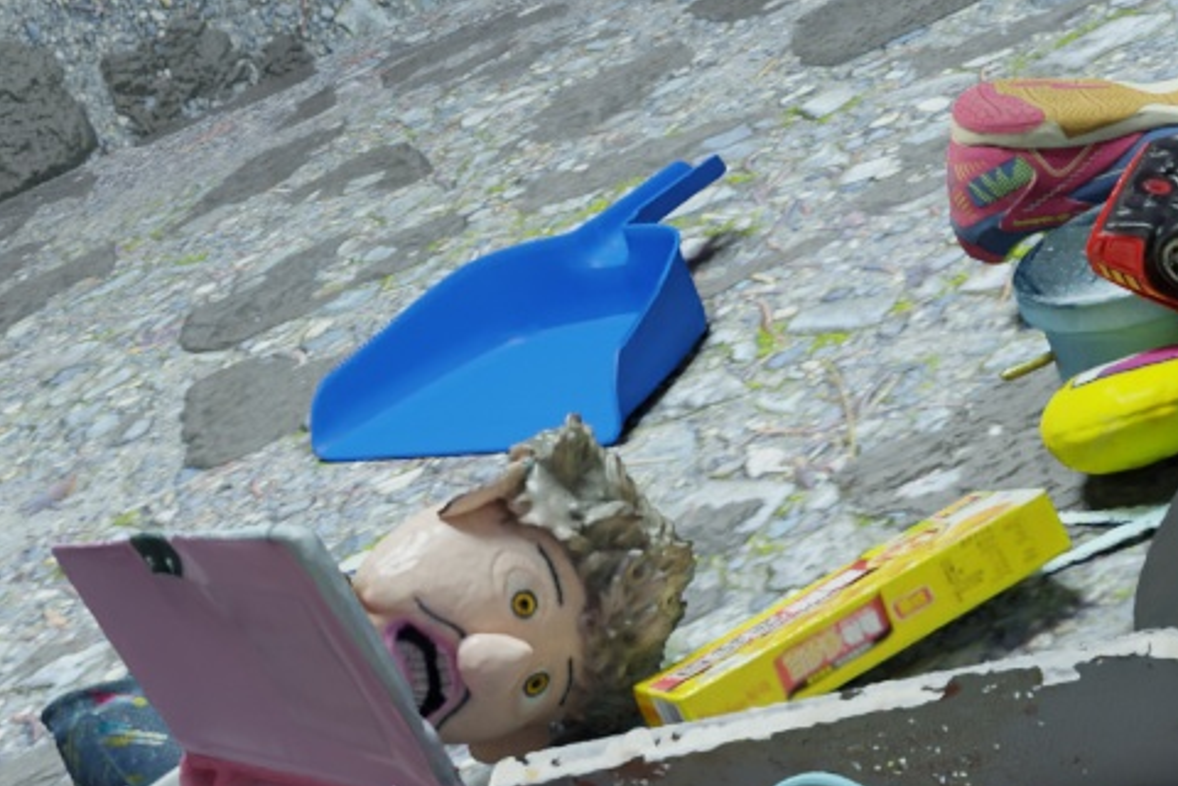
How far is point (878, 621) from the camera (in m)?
0.787
